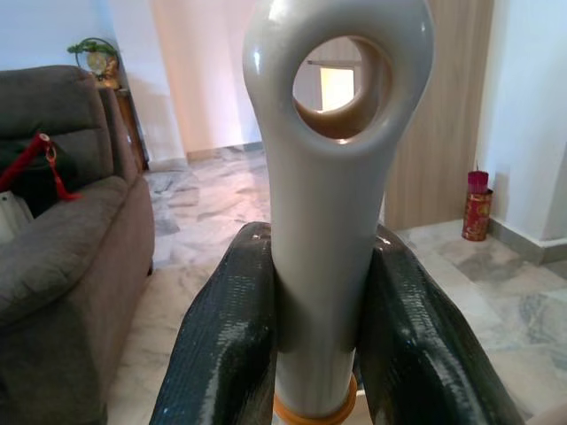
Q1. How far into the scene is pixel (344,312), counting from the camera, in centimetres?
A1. 7.4 centimetres

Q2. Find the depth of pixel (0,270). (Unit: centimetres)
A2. 79.4 centimetres

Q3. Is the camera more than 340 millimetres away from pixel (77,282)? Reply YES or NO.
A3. YES

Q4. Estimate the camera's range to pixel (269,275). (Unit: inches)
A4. 2.7 inches

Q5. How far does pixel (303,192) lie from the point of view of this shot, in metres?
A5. 0.062 metres

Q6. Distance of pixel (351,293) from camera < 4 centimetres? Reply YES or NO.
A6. NO

